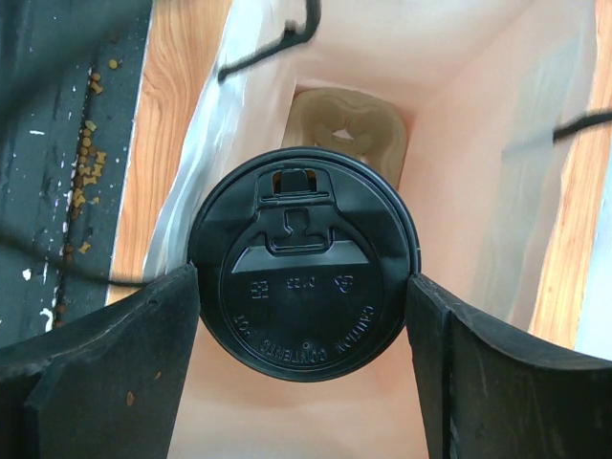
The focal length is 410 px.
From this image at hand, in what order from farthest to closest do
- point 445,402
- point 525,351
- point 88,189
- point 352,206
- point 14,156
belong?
point 88,189, point 14,156, point 352,206, point 445,402, point 525,351

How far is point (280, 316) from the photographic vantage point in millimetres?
146

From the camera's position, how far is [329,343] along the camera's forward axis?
0.146 metres

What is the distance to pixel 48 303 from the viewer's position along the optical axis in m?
0.320

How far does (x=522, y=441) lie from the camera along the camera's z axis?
0.204ft

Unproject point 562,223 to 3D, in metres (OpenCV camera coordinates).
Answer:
(0.396, -0.010, 0.616)

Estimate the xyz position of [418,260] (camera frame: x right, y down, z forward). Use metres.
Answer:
(0.040, 0.011, 0.144)

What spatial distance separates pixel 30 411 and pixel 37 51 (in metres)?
0.319

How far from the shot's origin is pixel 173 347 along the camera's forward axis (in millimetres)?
121

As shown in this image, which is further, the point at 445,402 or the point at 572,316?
the point at 572,316

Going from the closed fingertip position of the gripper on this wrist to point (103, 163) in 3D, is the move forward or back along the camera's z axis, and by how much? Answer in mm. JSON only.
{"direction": "forward", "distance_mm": 188}

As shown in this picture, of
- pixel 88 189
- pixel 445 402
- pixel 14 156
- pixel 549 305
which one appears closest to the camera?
pixel 445 402

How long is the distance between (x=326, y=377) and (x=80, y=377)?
90 millimetres

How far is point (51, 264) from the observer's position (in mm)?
319

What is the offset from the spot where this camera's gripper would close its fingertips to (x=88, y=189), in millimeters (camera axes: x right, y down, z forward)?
(-173, -49, 183)

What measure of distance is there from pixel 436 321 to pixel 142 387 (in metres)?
0.075

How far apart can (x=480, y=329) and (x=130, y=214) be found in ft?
1.021

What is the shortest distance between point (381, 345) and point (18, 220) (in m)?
0.290

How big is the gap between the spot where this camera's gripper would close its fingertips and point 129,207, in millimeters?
238

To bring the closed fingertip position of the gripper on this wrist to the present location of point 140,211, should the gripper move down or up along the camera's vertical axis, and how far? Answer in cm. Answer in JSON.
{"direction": "up", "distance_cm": 3.2}

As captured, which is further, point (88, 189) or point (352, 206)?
point (88, 189)

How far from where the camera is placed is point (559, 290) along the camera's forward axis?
2.070 feet

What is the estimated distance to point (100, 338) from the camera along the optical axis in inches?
3.31

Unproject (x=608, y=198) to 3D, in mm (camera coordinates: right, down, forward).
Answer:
(499, -51, 653)

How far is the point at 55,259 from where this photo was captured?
1.049ft

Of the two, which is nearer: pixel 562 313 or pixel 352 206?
pixel 352 206

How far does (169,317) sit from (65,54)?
0.280m
